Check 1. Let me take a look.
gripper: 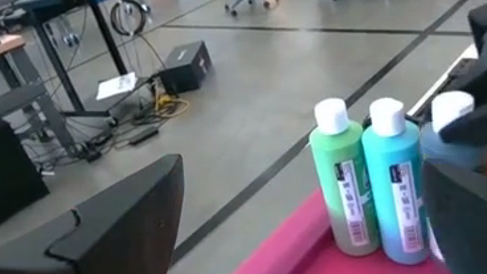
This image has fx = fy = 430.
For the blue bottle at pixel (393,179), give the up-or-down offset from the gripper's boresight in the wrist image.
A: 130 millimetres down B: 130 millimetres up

A: 130 millimetres down

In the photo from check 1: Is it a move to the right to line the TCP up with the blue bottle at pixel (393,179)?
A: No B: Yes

B: Yes

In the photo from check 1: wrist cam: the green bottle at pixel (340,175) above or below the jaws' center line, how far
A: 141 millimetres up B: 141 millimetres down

B: 141 millimetres down

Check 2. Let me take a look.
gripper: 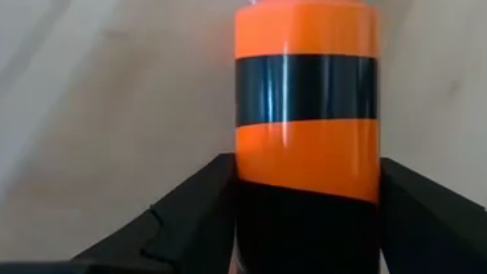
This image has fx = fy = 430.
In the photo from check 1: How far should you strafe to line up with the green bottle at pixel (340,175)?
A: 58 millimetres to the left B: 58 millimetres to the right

B: 58 millimetres to the right

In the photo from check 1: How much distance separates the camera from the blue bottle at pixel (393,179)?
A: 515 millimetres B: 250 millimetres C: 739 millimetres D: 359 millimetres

D: 359 millimetres

